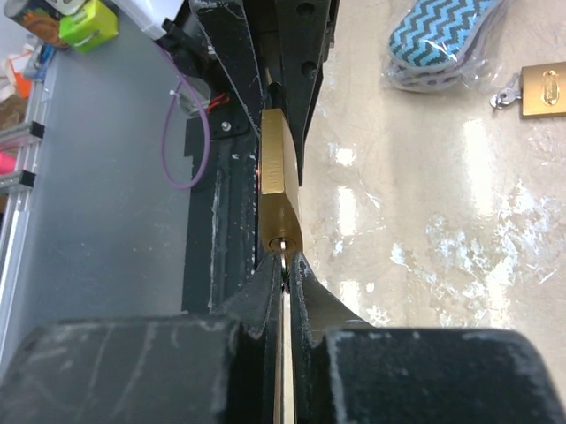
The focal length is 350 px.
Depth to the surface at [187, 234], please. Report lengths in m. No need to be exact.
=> It's roughly 0.51 m from the lens.
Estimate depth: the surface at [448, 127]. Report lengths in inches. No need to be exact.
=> Somewhere near 16 in.
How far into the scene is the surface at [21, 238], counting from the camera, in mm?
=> Depth: 667 mm.
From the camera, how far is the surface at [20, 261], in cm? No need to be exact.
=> About 65 cm.
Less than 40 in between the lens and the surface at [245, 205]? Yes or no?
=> yes
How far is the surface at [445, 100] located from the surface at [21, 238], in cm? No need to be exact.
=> Close to 77 cm.
